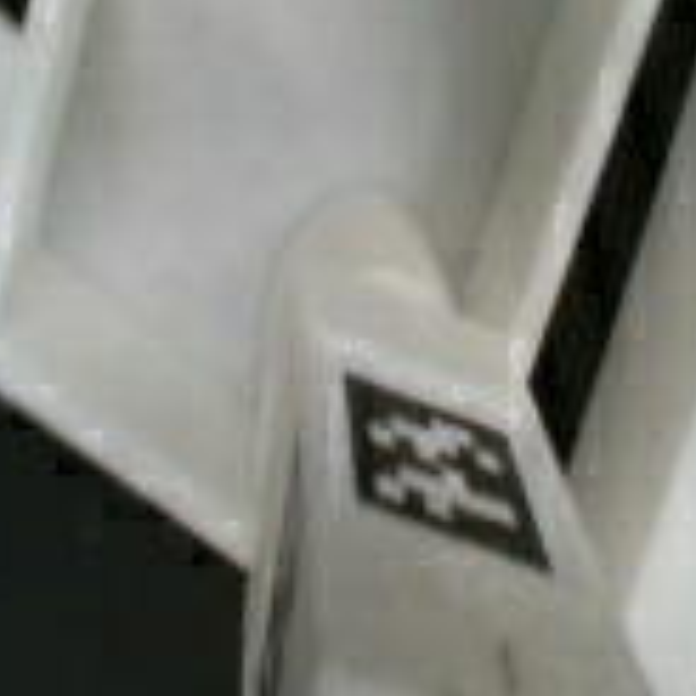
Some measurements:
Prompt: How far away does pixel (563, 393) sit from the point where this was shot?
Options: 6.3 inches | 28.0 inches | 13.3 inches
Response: 6.3 inches

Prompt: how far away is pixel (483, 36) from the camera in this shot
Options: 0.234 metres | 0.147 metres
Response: 0.147 metres

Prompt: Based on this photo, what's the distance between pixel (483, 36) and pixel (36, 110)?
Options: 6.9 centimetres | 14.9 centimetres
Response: 6.9 centimetres

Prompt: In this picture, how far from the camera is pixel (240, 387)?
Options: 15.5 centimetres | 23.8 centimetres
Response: 15.5 centimetres

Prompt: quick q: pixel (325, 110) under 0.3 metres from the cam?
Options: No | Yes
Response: Yes

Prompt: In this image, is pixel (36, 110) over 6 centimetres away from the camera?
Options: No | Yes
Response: Yes

